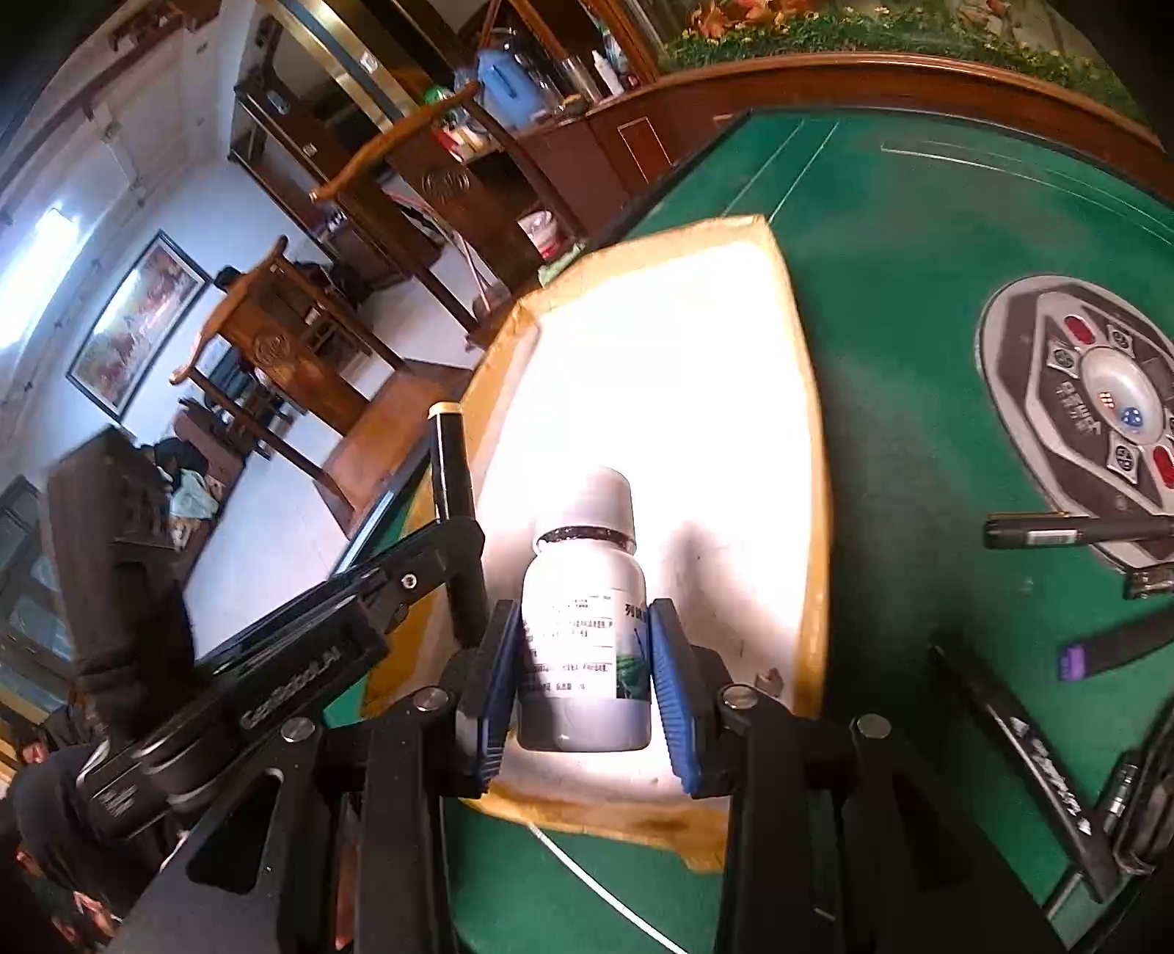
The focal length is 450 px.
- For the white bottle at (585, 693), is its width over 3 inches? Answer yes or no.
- No.
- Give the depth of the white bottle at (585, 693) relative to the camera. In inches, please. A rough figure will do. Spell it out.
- Four inches.
